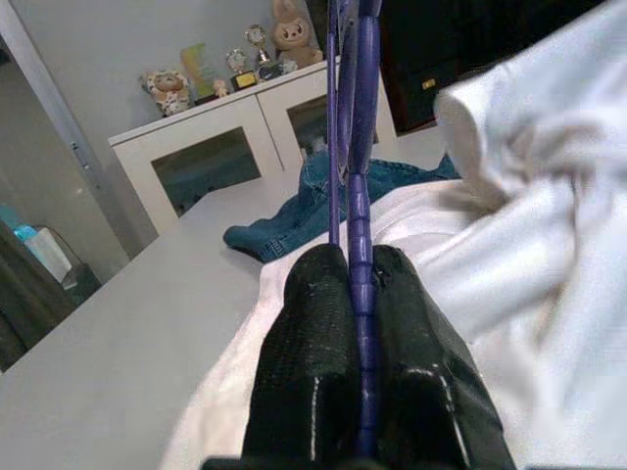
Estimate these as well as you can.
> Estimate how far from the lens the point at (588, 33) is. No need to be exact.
Along the camera's viewing axis, the point at (588, 33) is 18 centimeters out.
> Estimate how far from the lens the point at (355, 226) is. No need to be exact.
Along the camera's viewing axis, the point at (355, 226) is 9 centimeters out.
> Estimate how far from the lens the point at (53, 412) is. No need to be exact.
Along the camera's viewing axis, the point at (53, 412) is 31 centimeters out.
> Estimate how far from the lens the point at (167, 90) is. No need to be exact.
Along the camera's viewing axis, the point at (167, 90) is 120 centimeters out.
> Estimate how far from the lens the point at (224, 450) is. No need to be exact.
Along the camera's viewing axis, the point at (224, 450) is 21 centimeters out.
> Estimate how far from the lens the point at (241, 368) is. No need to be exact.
Along the camera's viewing axis, the point at (241, 368) is 27 centimeters out.
